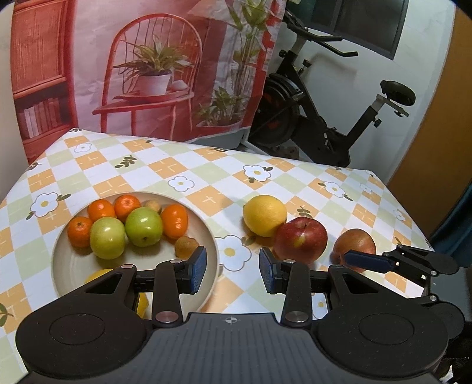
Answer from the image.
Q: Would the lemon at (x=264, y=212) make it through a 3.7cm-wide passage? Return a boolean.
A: false
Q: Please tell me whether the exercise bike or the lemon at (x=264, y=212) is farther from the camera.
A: the exercise bike
